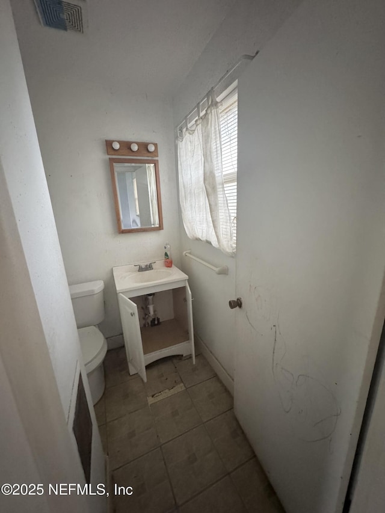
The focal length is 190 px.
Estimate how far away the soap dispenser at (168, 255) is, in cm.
196.6
